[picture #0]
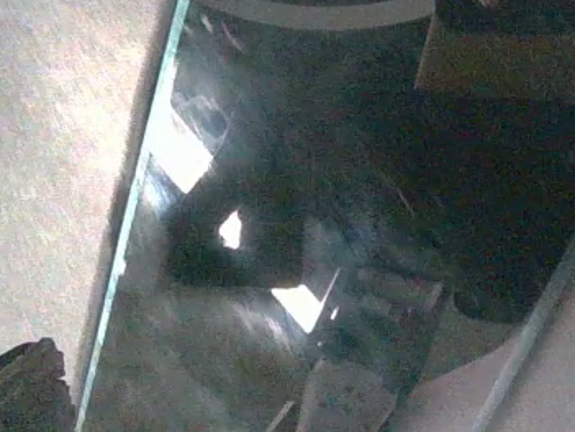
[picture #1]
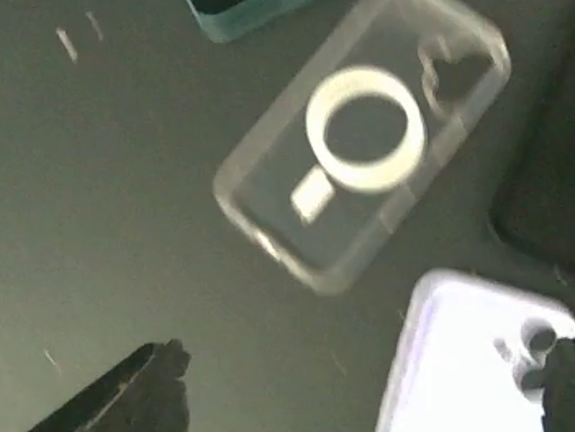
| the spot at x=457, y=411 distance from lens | 29 cm |
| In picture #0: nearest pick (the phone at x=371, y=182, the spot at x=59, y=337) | the phone at x=371, y=182 |
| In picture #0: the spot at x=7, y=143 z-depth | 13 cm |
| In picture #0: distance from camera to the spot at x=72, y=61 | 12 cm |
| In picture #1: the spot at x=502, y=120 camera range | 31 cm |
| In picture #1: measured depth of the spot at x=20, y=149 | 34 cm |
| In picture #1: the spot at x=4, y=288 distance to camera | 33 cm |
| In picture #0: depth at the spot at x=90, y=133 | 12 cm |
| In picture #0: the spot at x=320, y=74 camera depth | 11 cm |
